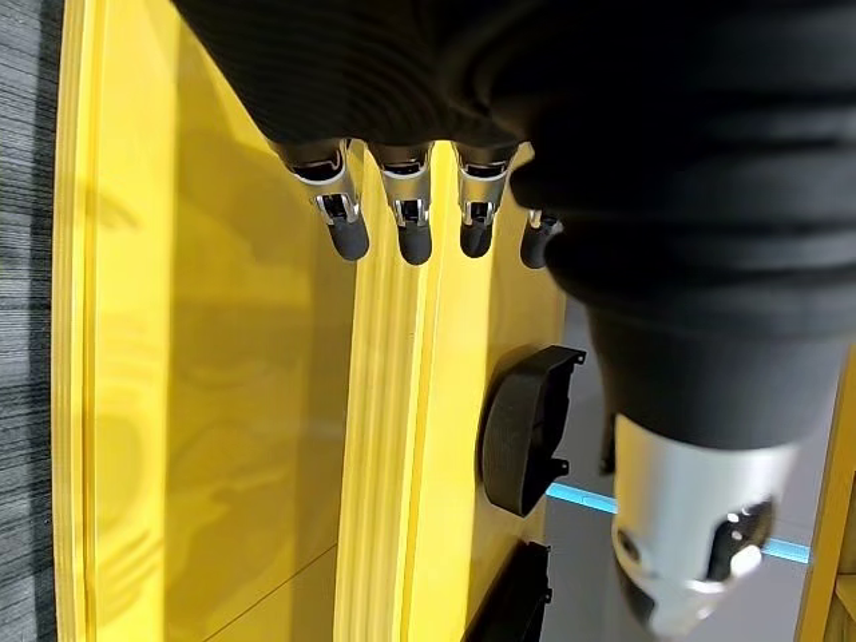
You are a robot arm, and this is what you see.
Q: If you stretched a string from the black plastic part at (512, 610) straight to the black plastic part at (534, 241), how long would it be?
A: 16.2in
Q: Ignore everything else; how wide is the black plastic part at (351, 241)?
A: It's about 0.5in across.
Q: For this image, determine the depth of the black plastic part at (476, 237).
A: Its depth is about 6.5in.
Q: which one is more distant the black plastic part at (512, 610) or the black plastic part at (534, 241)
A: It's the black plastic part at (512, 610).
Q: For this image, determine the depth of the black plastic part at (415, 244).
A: Somewhere near 6.6in.
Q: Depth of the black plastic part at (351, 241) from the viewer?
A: 6.1in.
